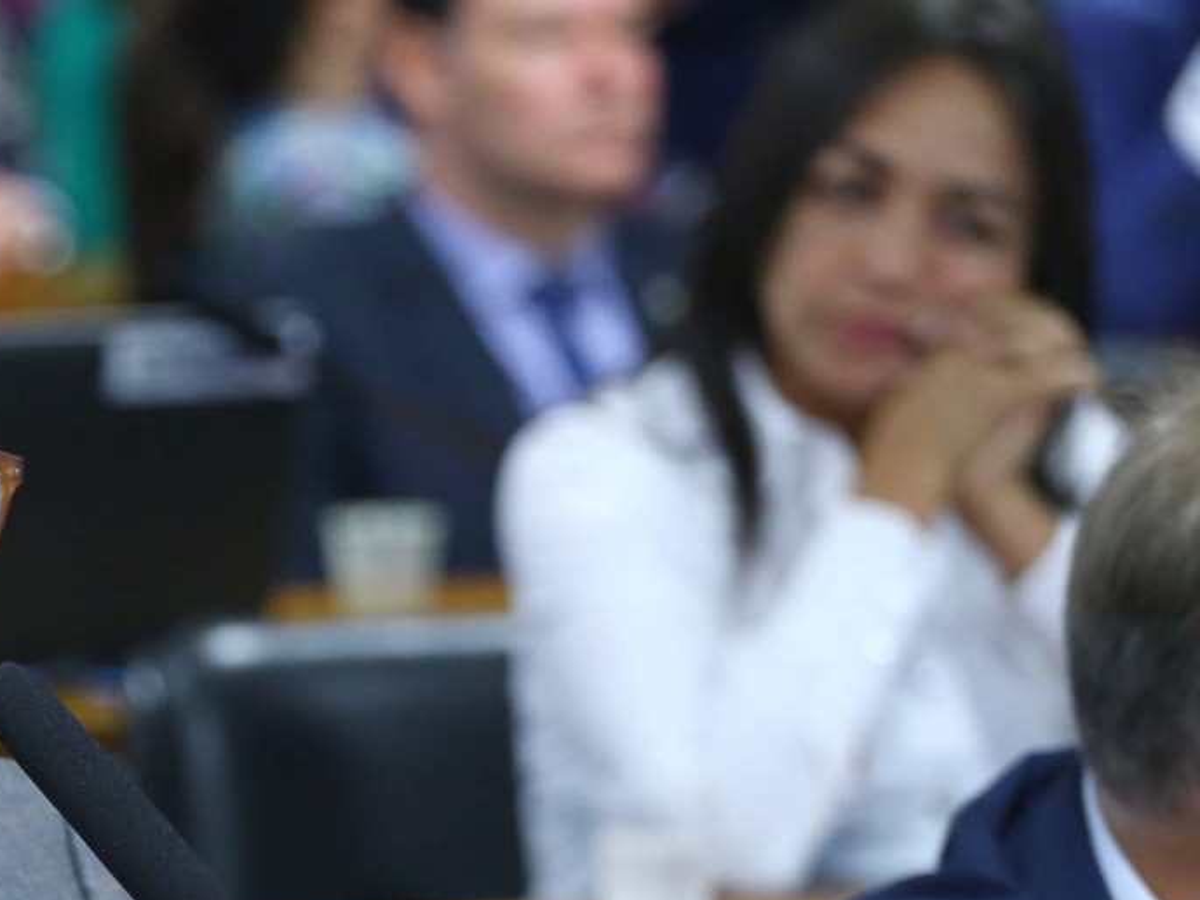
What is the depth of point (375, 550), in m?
8.766
